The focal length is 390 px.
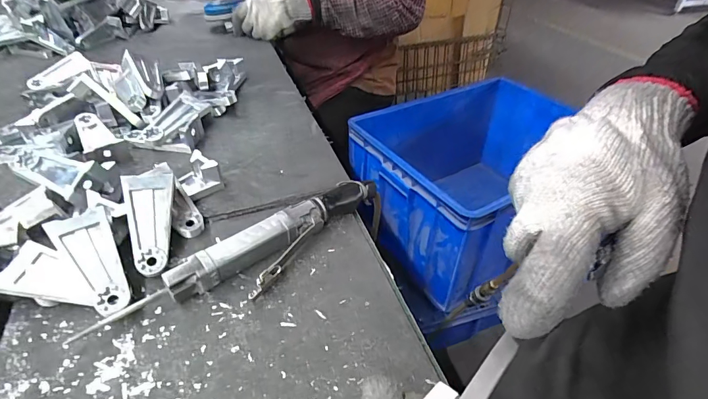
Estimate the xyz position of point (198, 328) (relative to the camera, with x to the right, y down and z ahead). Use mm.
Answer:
(-122, 101, 306)

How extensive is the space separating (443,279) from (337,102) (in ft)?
1.658

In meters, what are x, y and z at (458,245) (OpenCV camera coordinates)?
(0.195, 0.086, 0.725)

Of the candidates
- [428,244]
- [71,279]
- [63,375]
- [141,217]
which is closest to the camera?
[63,375]

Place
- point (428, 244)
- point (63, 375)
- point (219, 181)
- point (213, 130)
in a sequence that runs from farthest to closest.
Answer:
point (428, 244) > point (213, 130) > point (219, 181) > point (63, 375)

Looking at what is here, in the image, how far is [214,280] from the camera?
1.072 feet

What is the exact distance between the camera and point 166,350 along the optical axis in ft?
0.958

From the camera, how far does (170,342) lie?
0.297m

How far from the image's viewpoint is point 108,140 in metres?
0.508

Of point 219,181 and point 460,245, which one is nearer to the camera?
point 219,181

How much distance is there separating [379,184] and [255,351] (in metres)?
0.647

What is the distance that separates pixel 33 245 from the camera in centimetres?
32.3

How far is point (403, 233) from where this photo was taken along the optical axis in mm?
895

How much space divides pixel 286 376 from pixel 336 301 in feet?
0.239

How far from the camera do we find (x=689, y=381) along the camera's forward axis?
0.192m

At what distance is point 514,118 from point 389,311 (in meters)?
0.977

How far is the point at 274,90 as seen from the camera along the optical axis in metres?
0.620

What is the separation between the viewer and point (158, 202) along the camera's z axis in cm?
35.9

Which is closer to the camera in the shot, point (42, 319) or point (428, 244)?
point (42, 319)

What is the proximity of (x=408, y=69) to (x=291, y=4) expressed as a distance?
1.030 meters

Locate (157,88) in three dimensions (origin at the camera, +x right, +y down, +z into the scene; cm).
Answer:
(-26.9, -15.2, 53.3)

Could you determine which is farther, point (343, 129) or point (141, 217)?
point (343, 129)

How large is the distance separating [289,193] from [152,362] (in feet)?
0.653
